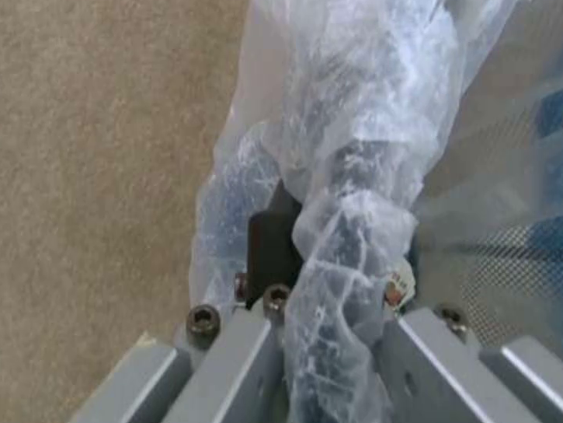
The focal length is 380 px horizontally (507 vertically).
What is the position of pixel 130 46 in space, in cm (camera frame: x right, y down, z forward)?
(-16.5, -13.5, 40.5)

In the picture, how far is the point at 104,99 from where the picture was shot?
39.5 cm

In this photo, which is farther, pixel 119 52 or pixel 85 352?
pixel 119 52

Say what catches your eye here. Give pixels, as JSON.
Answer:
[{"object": "trash bin", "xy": [356, 158]}]

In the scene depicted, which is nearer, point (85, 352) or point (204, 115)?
point (85, 352)

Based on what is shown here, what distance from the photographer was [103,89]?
395 millimetres

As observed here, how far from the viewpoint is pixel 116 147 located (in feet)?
1.288

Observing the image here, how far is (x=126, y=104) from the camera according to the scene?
399mm

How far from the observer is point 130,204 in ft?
1.264

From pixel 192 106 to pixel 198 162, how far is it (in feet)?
0.156

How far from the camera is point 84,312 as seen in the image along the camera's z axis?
357 millimetres

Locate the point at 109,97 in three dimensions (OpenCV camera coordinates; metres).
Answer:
(-0.184, -0.091, 0.396)

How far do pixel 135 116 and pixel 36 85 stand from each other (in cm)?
10.4

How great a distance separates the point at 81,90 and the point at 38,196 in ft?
0.307

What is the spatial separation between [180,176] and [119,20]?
0.146 metres

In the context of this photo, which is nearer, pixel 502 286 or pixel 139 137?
pixel 502 286

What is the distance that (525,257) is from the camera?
0.225 m

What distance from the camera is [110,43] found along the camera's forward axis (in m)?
0.401
